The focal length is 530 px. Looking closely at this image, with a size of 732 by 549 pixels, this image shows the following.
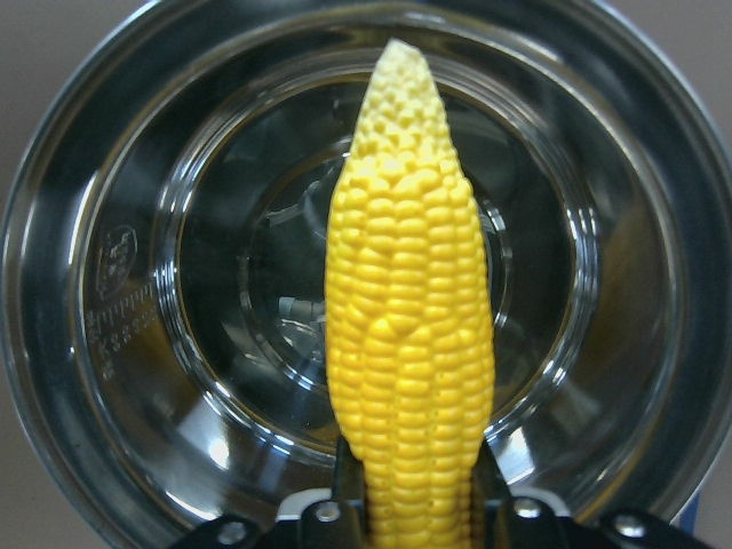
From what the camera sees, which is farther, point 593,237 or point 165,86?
point 593,237

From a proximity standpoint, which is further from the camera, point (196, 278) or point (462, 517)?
point (196, 278)

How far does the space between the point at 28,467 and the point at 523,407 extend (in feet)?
0.987

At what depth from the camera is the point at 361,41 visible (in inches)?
7.35

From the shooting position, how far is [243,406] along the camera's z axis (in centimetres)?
26.1

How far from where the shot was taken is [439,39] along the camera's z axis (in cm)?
17.5

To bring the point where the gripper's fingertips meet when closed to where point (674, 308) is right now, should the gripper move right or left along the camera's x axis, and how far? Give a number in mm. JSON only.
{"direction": "right", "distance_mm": 92}

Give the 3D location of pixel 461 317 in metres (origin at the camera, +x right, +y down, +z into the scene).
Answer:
(0.022, 0.011, 0.128)

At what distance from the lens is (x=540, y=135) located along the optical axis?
211mm

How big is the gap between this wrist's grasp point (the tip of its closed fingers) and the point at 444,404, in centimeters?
4.2

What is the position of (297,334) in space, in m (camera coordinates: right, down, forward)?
(-0.037, 0.030, 0.265)

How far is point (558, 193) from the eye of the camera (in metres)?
0.225

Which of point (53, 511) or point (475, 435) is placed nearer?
point (475, 435)

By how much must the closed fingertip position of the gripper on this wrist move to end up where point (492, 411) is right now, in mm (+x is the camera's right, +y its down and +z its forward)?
(49, 10, 103)

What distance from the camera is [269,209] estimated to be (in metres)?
0.250

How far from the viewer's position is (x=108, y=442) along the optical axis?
190mm

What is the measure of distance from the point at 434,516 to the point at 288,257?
151 mm

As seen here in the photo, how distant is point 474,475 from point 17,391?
0.146 meters

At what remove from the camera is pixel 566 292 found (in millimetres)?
242

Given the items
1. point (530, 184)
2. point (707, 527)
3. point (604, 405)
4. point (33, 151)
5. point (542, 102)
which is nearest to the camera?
point (33, 151)

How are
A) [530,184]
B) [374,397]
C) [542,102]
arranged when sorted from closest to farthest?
1. [374,397]
2. [542,102]
3. [530,184]

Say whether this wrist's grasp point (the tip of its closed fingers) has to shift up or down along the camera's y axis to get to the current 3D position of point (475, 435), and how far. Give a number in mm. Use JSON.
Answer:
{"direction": "up", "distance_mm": 18}

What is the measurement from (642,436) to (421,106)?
0.145 metres

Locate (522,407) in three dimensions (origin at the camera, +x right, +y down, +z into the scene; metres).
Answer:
(0.072, 0.064, 0.253)

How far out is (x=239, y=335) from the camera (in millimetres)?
262

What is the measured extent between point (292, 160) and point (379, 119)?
125 mm

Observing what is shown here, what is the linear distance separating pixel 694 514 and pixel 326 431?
0.243 m
